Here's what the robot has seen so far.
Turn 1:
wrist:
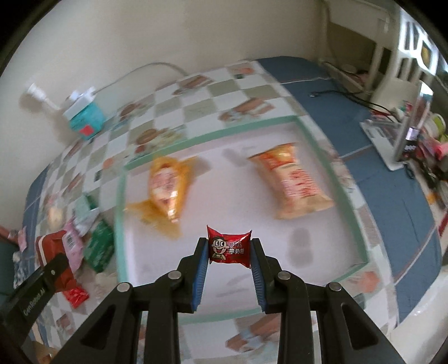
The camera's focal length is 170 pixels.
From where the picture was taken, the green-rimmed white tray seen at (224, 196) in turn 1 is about 22.6 cm away.
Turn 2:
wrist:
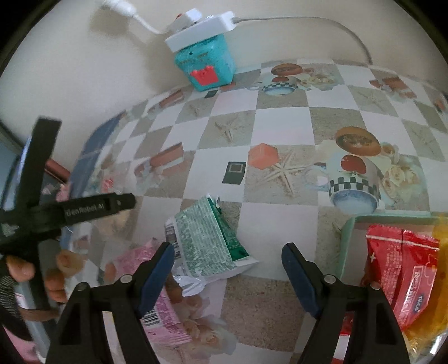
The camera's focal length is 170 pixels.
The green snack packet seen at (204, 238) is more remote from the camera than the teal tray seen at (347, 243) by 4.1 cm.
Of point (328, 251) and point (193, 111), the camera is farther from point (193, 111).
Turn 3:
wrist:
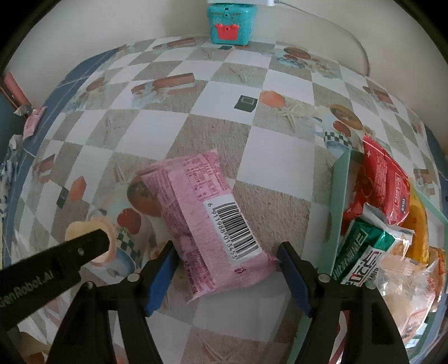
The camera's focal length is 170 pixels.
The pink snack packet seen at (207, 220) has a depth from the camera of 9.1 cm.
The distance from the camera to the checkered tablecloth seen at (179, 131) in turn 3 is 15.7 cm.
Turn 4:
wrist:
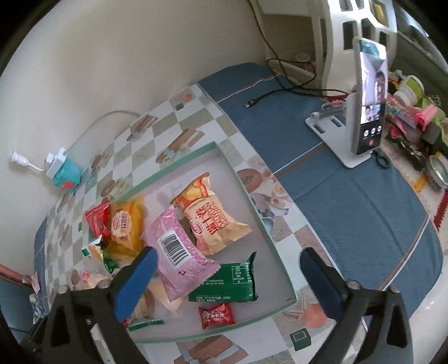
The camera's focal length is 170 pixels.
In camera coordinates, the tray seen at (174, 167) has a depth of 25.7 cm.
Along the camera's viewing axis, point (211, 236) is 17.4 cm out.
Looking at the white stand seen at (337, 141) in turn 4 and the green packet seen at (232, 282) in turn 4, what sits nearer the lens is the green packet.
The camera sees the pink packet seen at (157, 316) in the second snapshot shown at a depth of 10.7 cm.
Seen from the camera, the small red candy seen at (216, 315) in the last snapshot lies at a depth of 15.8 cm.
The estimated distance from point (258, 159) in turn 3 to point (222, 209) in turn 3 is 7.0 cm.
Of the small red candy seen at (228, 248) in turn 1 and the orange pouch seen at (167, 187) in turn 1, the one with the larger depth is the orange pouch.
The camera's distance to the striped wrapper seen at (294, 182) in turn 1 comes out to 17.4 cm.
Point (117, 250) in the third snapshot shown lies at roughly 12.3 cm from the camera.
